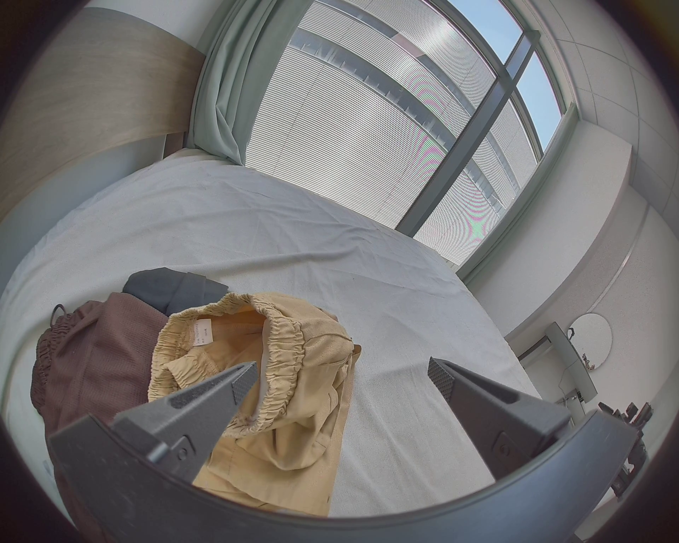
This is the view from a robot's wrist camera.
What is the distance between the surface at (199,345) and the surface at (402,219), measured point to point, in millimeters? About 1547 millimeters, straight-line.
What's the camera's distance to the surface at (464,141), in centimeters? Maybe 100.8 centimeters.
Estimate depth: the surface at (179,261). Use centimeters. The surface at (179,261) sits about 26.3 centimeters away.
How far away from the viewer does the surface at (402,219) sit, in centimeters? Close to 145.0 centimeters.
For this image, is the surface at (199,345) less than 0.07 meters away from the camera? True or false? false
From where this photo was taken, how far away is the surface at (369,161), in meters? Estimated at 1.052 meters.
